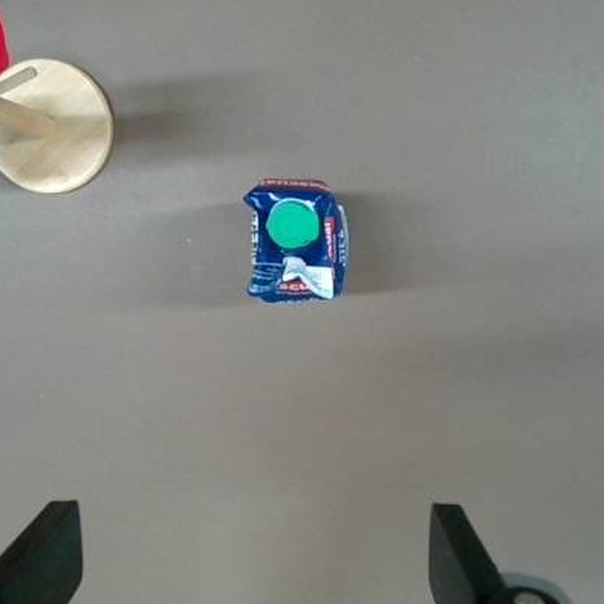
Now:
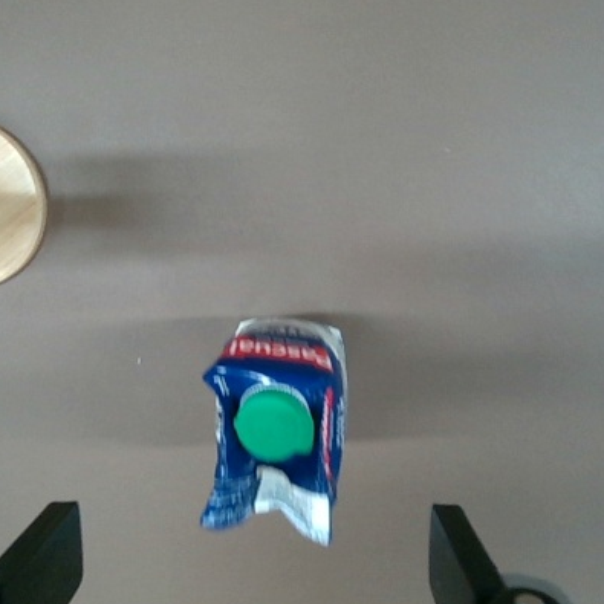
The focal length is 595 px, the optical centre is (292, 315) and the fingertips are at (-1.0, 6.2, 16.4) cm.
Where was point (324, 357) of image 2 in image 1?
[325, 188]
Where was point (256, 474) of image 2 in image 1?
[282, 261]
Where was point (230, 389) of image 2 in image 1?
[262, 205]
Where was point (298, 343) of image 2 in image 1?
[307, 181]
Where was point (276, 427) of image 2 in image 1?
[293, 223]
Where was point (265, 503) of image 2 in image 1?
[289, 275]
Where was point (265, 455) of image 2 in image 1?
[288, 244]
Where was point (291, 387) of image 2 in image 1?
[303, 200]
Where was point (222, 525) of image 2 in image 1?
[262, 293]
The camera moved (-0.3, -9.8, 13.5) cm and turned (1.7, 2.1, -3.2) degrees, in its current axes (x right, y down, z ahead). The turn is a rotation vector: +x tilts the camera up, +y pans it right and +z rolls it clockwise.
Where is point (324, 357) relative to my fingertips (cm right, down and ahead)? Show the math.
Match in image 1: (325, 188)
Lens distortion: small
Without the rotation = (325, 188) rotated by (-1.7, -2.1, 3.2) degrees = (310, 208)
Disparity in y = 208 - 357 = -149 px
Pixels from centre = 208 - 315 = -107 px
Depth = (focal length × move down - pixels from centre × move ahead) / disparity = (595 × (-9.8) - (-107) × 13.5) / (-149) = (-5831 - (-1444.5)) / (-149) = -4386.5 / (-149) = 29.4 cm
Right of the camera = (x - centre x) × depth / focal length = (324 - 292) × 29.4 / 595 = 1.6 cm
Down from the camera = (y - centre y) × depth / focal length = (357 - 315) × 29.4 / 595 = 2.1 cm
Offset = (right, down, depth) - fingertips = (1.6, 2.1, 29.4) - (-1.0, 6.2, 16.4) = (2.6, -4.1, 13.0) cm
Between the fingers? no
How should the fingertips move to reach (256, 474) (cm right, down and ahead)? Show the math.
Match in image 1: (282, 261)
Lens distortion: small
Without the rotation = (282, 261) rotated by (-1.7, -2.1, 3.2) degrees = (263, 278)
Disparity in y = 278 - 474 = -196 px
Pixels from centre = 278 - 315 = -37 px
Depth = (focal length × move down - pixels from centre × move ahead) / disparity = (595 × (-9.8) - (-37) × 13.5) / (-196) = (-5831 - (-499.5)) / (-196) = -5331.5 / (-196) = 27.2 cm
Right of the camera = (x - centre x) × depth / focal length = (256 - 292) × 27.2 / 595 = -1.6 cm
Down from the camera = (y - centre y) × depth / focal length = (474 - 315) × 27.2 / 595 = 7.3 cm
Offset = (right, down, depth) - fingertips = (-1.6, 7.3, 27.2) - (-1.0, 6.2, 16.4) = (-0.6, 1.1, 10.8) cm
Between the fingers? no
